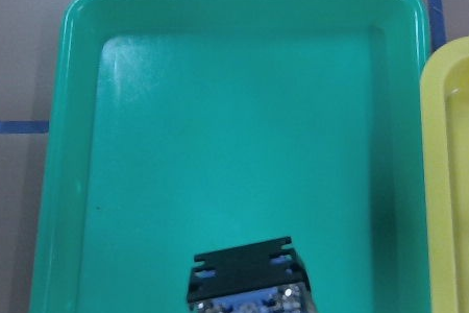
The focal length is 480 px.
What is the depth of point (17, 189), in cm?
34.9
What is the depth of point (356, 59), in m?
0.344
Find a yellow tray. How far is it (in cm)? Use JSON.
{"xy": [468, 241], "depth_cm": 31.0}
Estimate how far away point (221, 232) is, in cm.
32.7
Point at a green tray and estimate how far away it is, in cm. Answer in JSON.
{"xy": [197, 135], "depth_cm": 34.3}
